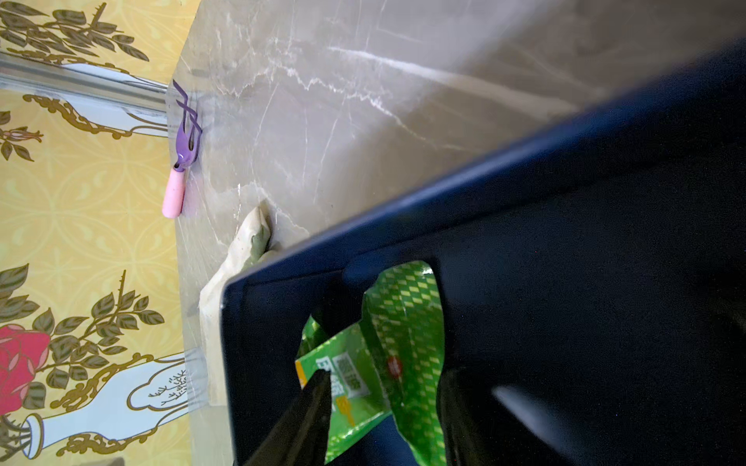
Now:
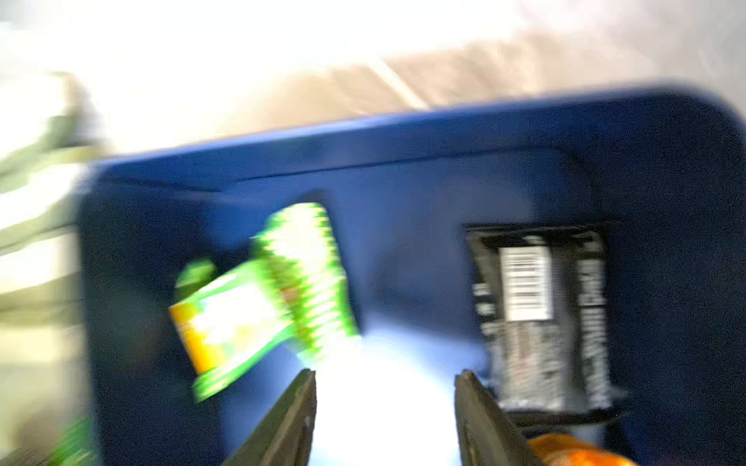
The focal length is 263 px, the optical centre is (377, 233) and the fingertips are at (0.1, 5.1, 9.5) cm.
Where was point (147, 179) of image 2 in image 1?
[285, 274]
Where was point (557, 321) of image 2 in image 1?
out of view
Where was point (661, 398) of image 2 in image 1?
out of view
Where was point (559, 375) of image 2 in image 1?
out of view
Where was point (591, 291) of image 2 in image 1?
out of view
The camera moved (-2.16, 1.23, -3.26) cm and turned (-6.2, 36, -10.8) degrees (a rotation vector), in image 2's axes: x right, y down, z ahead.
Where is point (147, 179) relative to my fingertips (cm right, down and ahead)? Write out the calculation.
In image 1: (285, 274)
Lens distortion: small
Corrected for the turn = (285, 274) rotated by (6.2, -36, 10.8) degrees = (-8, 209)
Disparity in x = -8 - 147 = -155 px
Pixels from centre = -8 - 377 = -385 px
Depth = (focal length * move right - pixels from centre * move ahead) / disparity = (263 * (-2.16) - (-385) * (-3.26)) / (-155) = (-568.08 - 1255.1) / (-155) = -1823.18 / (-155) = 11.8 cm
Right of the camera = (x - centre x) * depth / focal length = (147 - 377) * 11.8 / 263 = -10.3 cm
Down from the camera = (y - centre y) * depth / focal length = (179 - 233) * 11.8 / 263 = -2.4 cm
Offset = (right, down, depth) - fingertips = (-10.3, -2.4, 11.8) - (0.1, 5.1, 9.5) = (-10.4, -7.5, 2.3) cm
Between the fingers? no
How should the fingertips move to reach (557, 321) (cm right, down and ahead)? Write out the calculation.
In image 1: out of view, so can't triangulate
Depth ~ 10.3 cm
Right of the camera ~ 7.1 cm
Down from the camera ~ 3.2 cm
Offset = (right, down, depth) - fingertips = (7.1, 3.2, 10.3) - (0.1, 5.1, 9.5) = (7.0, -1.9, 0.8) cm
Between the fingers? no
